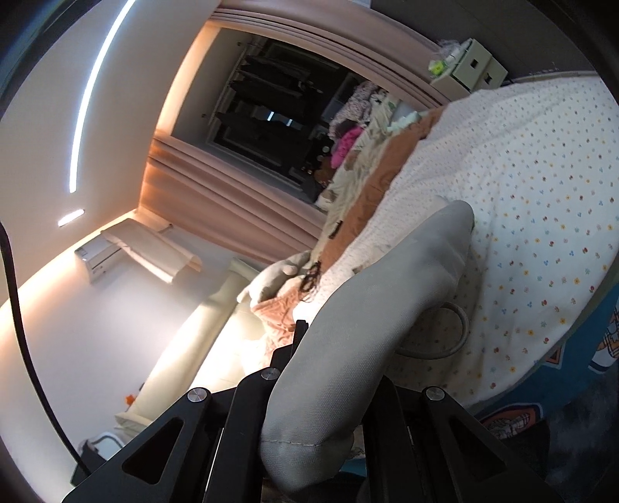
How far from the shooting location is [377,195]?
0.961m

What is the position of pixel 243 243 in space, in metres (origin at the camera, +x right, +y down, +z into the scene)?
(-0.638, -0.215, 2.145)

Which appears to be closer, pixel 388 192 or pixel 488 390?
pixel 488 390

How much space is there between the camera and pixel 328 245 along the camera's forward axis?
1241mm

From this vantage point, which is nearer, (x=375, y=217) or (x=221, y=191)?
(x=375, y=217)

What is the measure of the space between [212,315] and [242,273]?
0.630m

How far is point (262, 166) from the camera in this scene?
106.11 inches

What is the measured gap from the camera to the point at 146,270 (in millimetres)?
1743

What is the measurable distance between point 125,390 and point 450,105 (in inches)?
88.36

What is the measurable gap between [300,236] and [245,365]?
114.5 centimetres

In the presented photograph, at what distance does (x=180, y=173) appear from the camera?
1.832 meters

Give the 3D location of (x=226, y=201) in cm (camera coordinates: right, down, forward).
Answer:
(-75.5, -56.9, 193.1)

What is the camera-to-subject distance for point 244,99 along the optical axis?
1.991 m

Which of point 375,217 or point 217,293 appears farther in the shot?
point 217,293

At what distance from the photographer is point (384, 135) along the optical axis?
1185 mm

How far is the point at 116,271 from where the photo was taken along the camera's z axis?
60.43 inches

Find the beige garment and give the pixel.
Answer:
(371,309)

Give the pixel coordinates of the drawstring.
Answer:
(465, 326)

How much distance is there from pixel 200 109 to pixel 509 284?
9.250 ft
